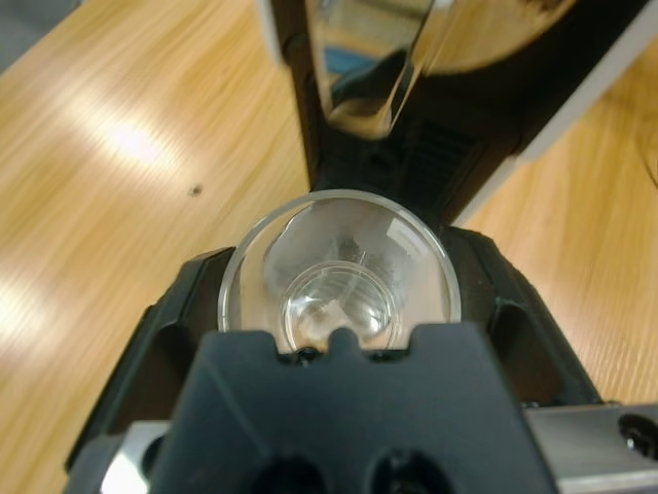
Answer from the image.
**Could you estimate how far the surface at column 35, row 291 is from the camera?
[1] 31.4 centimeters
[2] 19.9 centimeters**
[2] 19.9 centimeters

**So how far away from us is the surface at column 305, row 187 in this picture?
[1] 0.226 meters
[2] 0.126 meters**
[1] 0.226 meters

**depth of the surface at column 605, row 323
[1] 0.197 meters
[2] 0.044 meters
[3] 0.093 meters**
[1] 0.197 meters

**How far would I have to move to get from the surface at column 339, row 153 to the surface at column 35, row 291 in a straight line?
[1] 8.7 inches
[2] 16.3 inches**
[1] 8.7 inches

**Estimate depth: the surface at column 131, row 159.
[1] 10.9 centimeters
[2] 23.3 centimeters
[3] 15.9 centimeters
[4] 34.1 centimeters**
[2] 23.3 centimeters

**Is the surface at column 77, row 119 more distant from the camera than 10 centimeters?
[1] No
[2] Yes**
[2] Yes

